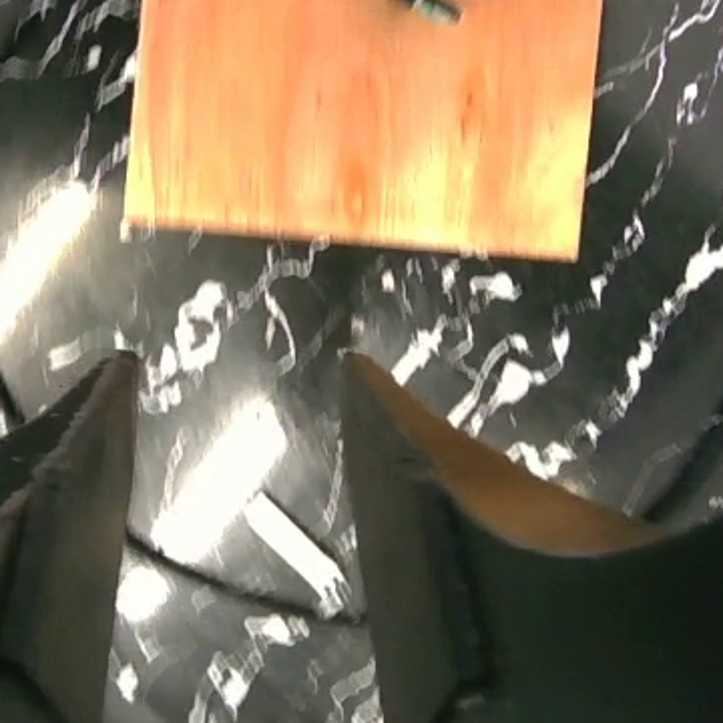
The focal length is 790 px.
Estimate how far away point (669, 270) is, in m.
0.38
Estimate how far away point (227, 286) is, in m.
0.40
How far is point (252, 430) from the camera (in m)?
0.40
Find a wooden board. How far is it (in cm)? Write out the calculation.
Position in the image: (304, 107)
Opposite edges: (139, 73), (589, 108)
Size in pixels = √((589 - 139)² + (108 - 73)²) = 451 px
True size ≈ 21.9 cm
Depth = focal length · true size / size in pixels = 790 · 21.9 / 451 = 38.4 cm
